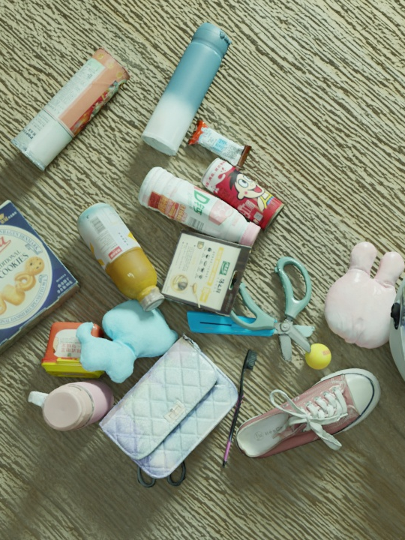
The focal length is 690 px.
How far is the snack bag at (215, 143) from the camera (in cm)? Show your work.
Opposite edges: (193, 131), (247, 156)
Physical size: about 9.7 cm
Size in the image = sqrt((247 - 193)^2 + (156 - 131)^2) = 60 px
Distance from the camera = focal length * physical size / size in the image = 690 * 9.7 / 60 = 111.5 cm
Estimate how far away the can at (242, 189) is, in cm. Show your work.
Opposite edges: (207, 168), (275, 217)
Physical size: about 13.5 cm
Size in the image = sqrt((275 - 207)^2 + (217 - 168)^2) = 84 px
Distance from the camera = focal length * physical size / size in the image = 690 * 13.5 / 84 = 110.9 cm
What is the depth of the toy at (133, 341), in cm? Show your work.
Opposite edges: (82, 367), (161, 313)
Physical size: about 14.8 cm
Size in the image = sqrt((161 - 82)^2 + (367 - 313)^2) = 96 px
Distance from the camera = focal length * physical size / size in the image = 690 * 14.8 / 96 = 106.4 cm
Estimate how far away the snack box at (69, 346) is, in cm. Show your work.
Opposite edges: (46, 371), (102, 371)
Physical size: about 8.9 cm
Size in the image = 102 - 46 = 56 px
Distance from the camera = focal length * physical size / size in the image = 690 * 8.9 / 56 = 109.7 cm
